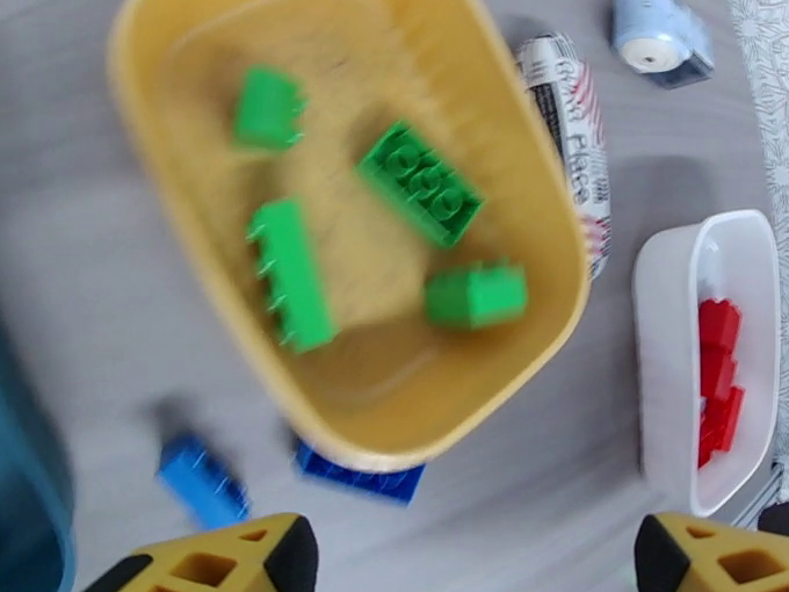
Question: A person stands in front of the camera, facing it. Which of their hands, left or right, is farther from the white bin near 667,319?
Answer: Right

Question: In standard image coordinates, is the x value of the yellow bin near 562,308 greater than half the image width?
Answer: Yes

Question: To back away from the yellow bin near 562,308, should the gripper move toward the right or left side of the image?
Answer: Left

